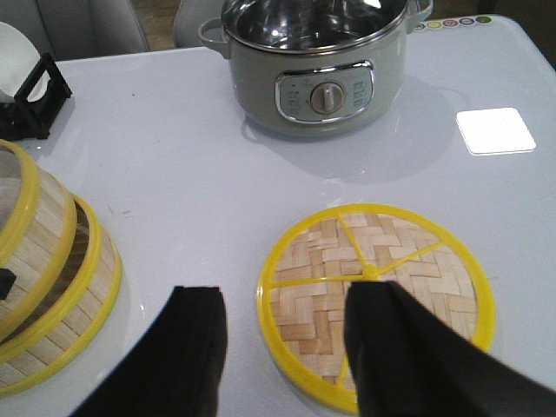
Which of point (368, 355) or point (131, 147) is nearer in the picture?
point (368, 355)

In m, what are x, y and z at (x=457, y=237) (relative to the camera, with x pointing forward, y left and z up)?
(0.465, -0.197, -0.042)

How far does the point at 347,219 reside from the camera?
46.6cm

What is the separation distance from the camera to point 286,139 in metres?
0.598

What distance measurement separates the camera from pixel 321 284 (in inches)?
16.05

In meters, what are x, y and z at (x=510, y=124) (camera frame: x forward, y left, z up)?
(0.570, -0.311, 0.097)

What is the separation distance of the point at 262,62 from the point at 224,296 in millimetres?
269

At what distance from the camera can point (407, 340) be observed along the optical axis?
3.46 inches

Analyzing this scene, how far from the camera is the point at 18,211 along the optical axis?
347mm

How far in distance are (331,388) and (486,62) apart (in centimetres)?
55.4

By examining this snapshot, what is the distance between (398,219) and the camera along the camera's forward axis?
0.464 metres

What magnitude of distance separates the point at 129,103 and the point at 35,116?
0.447 ft

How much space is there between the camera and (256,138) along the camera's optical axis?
0.606m

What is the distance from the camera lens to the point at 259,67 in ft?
1.669

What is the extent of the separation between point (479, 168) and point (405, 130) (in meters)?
0.108

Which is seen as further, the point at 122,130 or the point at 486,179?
the point at 122,130

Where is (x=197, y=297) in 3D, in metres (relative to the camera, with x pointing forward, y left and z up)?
(0.097, 0.017, -0.022)

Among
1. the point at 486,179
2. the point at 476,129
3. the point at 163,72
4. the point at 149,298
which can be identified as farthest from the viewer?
the point at 163,72

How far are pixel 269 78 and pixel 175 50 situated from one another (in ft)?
1.154

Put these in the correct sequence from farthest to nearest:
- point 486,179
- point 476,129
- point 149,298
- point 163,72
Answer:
point 163,72 > point 476,129 > point 486,179 > point 149,298

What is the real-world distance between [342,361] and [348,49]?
326 mm

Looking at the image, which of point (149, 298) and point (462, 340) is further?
point (149, 298)

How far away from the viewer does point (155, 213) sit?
0.533 m
